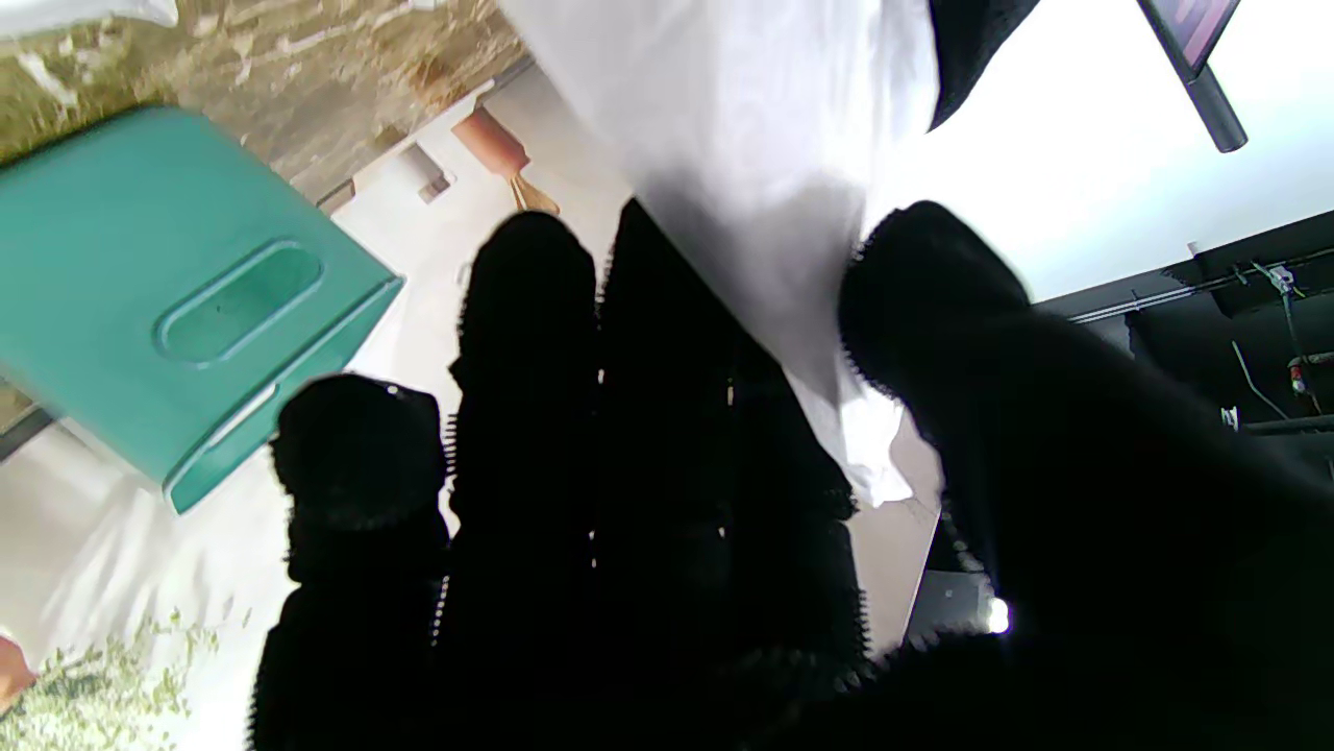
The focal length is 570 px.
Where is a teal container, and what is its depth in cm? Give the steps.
Location: (192, 293)
Edges: (57, 411), (258, 160)
Size in pixels = √((258 - 57)² + (411 - 160)²) = 322 px
Real size ≈ 15.2 cm
Depth = focal length × real size / size in pixels = 570 × 15.2 / 322 = 26.9 cm
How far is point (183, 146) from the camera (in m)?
0.28
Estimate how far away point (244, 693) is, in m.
0.55
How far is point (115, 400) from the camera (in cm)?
24.4
